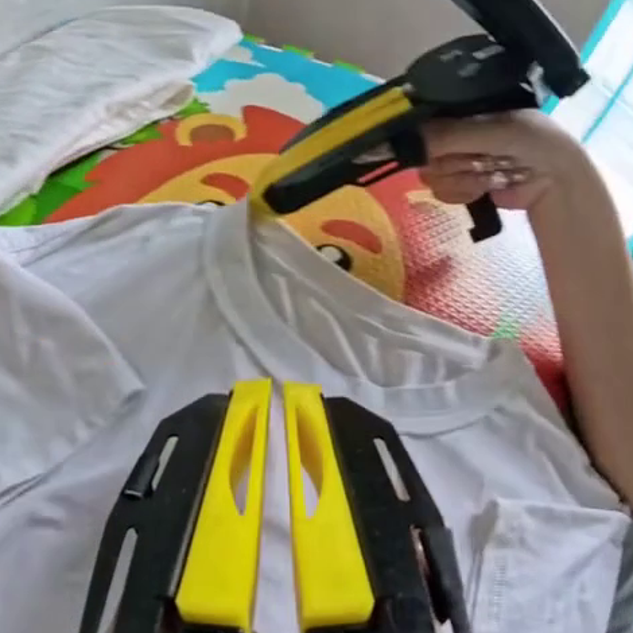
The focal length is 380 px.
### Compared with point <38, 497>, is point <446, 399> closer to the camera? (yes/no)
No.

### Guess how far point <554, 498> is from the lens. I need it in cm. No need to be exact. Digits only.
27

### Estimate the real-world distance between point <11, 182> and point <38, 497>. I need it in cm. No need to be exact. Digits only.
29

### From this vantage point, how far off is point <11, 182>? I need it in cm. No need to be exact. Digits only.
27

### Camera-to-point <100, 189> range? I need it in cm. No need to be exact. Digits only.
36

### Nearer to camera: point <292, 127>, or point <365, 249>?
point <365, 249>

